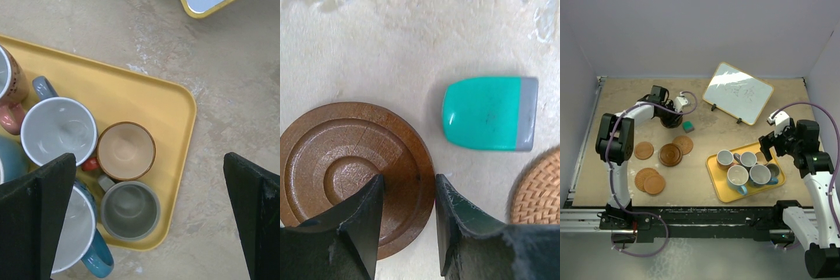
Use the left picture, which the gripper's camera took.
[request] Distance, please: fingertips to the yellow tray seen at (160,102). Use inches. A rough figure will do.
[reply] The gap is 8 inches.
